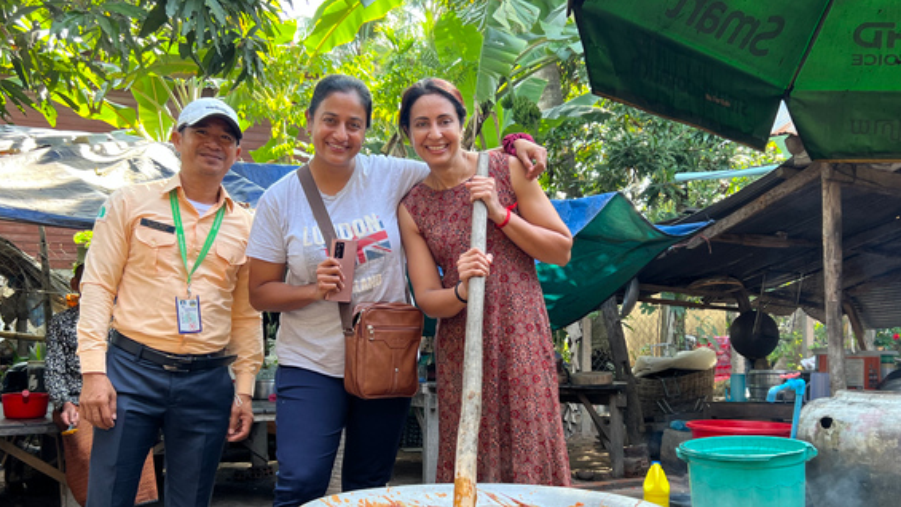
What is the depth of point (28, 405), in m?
5.281
